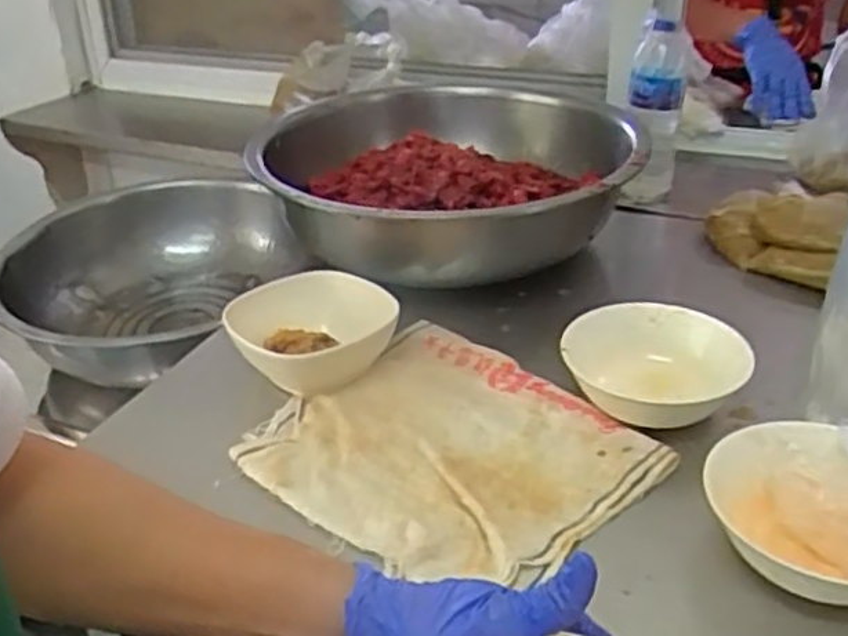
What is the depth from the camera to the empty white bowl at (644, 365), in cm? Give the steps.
Edge pixels: (558, 346), (750, 378)
True span parallel to the image plane ≈ 15.3 cm
Span in the image = √((750 − 558)² + (378 − 346)²) = 195 px
Focal length ≈ 870 px
Depth = focal length × true span ÷ span in the image = 870 × 15.3 ÷ 195 = 68.3 cm
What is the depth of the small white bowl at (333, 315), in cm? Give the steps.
Edge pixels: (221, 321), (398, 321)
True span parallel to the image plane ≈ 15.0 cm
Span in the image = 398 − 221 = 177 px
Depth = focal length × true span ÷ span in the image = 870 × 15.0 ÷ 177 = 73.7 cm
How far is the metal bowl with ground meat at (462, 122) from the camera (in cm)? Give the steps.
Edge pixels: (244, 160), (647, 160)
True span parallel to the image plane ≈ 43.6 cm
Span in the image = 647 − 244 = 403 px
Depth = focal length × true span ÷ span in the image = 870 × 43.6 ÷ 403 = 94.1 cm
